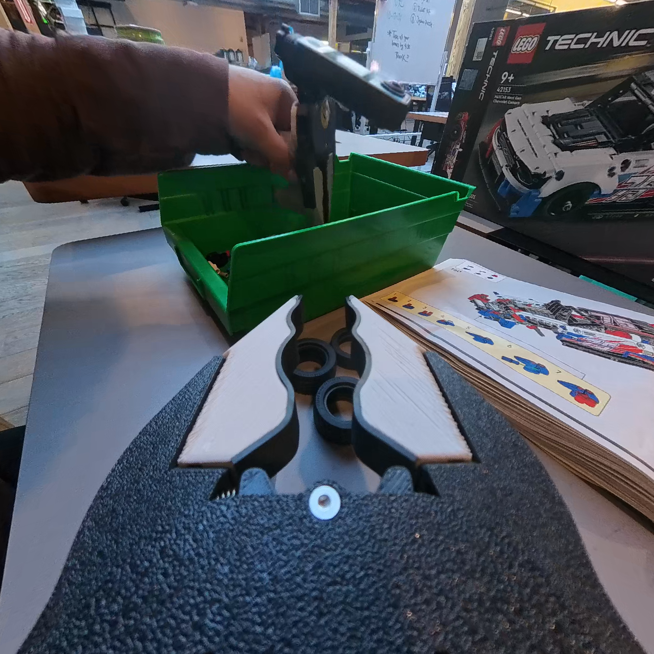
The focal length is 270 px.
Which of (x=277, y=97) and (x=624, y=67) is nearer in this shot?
(x=277, y=97)

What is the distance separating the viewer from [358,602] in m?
0.040

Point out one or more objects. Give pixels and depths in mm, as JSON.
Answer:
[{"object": "counter", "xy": [106, 318], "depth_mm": 272}]

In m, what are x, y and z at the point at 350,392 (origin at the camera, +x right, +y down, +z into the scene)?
(0.017, 0.048, 0.202)

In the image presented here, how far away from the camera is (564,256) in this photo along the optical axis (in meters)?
0.418

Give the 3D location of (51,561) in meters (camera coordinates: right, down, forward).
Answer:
(-0.137, 0.117, 0.136)

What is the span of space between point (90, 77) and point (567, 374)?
44.8 cm

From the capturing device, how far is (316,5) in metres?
4.863

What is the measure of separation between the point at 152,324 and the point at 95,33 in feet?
22.782

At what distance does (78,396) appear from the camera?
20.6 centimetres

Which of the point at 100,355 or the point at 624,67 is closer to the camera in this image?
the point at 100,355

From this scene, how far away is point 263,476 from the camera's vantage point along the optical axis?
0.059m

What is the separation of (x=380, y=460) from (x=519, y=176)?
0.563 metres

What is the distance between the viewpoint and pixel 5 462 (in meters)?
0.283

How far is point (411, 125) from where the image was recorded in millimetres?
3828

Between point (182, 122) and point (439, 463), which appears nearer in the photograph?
point (439, 463)

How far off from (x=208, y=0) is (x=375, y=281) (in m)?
7.049

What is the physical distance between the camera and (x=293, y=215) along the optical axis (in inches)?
16.19
